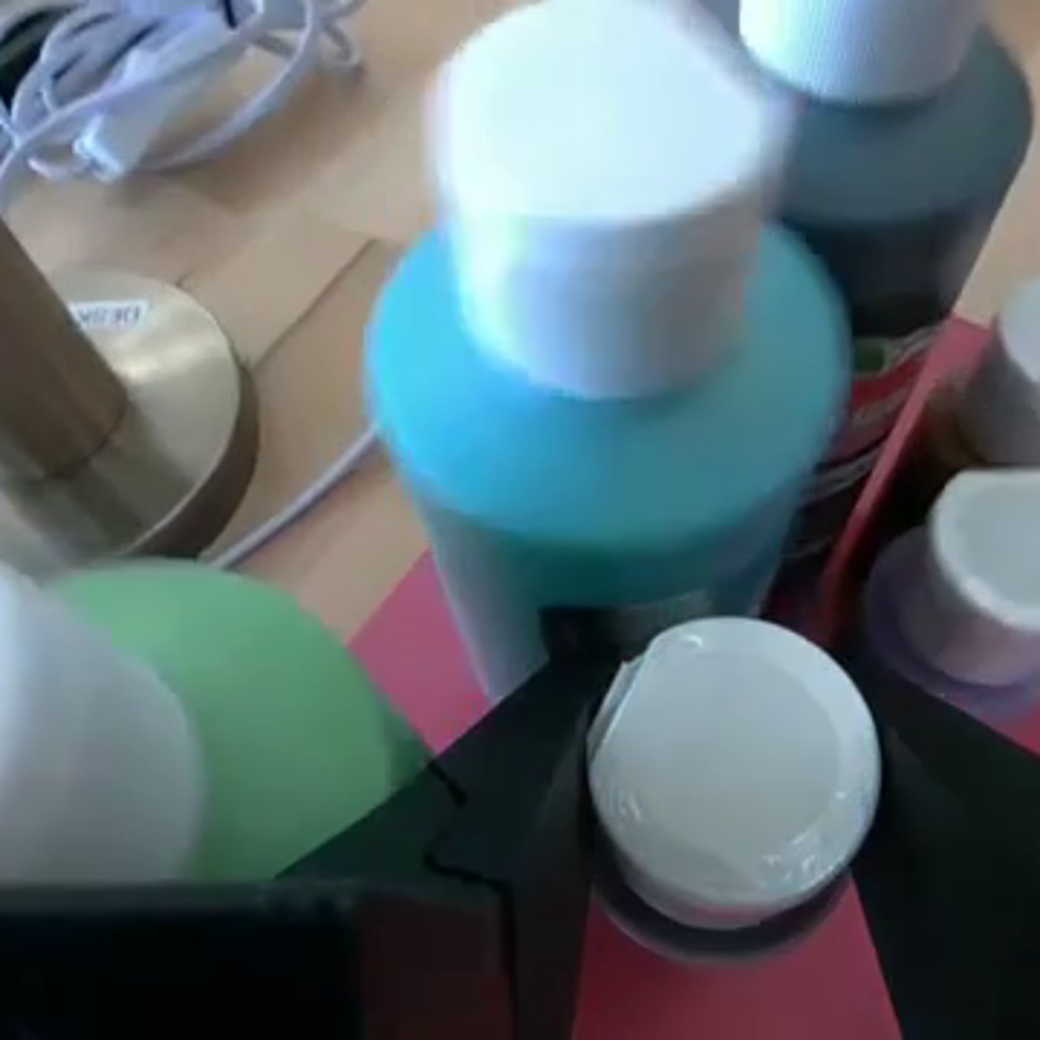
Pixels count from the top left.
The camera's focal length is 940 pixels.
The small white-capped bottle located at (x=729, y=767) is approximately 3 centimeters in width.
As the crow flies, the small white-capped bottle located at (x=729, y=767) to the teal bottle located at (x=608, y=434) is 3 centimeters.
